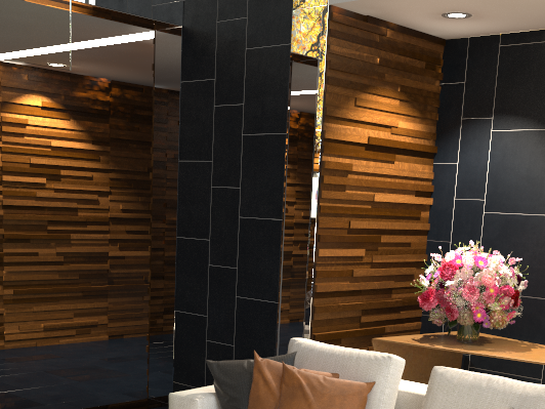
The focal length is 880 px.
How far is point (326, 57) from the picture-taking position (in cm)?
585

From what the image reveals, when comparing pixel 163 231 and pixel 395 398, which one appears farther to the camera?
pixel 163 231

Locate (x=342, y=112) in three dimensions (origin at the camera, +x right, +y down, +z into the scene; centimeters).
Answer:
(45, -57, 595)

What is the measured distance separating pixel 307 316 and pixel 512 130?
194 cm

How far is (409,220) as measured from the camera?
21.6 ft

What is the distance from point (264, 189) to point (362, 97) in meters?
0.87

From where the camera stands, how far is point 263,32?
245 inches

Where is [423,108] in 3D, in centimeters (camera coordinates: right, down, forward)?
(109, -67, 664)

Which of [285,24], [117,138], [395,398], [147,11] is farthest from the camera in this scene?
[117,138]

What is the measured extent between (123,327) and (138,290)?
467 millimetres

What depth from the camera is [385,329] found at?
253 inches

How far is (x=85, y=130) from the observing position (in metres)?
9.67

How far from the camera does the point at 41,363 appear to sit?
8.26 m

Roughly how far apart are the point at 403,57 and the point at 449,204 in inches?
43.0

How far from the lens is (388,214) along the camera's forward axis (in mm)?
6381

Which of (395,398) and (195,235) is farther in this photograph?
(195,235)

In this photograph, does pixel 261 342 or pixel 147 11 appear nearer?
pixel 261 342

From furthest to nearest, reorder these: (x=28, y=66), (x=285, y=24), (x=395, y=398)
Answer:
(x=28, y=66)
(x=285, y=24)
(x=395, y=398)

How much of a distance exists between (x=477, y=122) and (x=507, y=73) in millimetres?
376

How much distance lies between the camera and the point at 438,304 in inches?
227

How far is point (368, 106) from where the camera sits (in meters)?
6.15

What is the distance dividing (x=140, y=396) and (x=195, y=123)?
2.20m

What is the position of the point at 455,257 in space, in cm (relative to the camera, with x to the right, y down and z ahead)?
(116, 34, 567)
